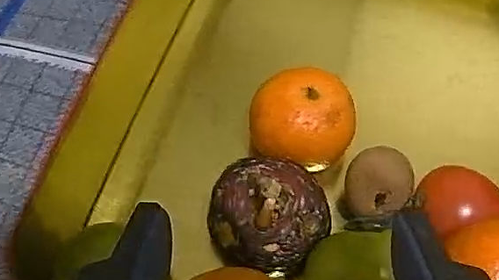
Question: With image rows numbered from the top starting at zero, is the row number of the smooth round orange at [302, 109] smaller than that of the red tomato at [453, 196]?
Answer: Yes.

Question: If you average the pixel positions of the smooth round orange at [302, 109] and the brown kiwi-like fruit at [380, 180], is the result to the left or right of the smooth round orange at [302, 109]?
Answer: Right.

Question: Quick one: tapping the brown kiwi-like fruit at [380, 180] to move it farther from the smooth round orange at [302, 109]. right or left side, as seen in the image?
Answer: Left.

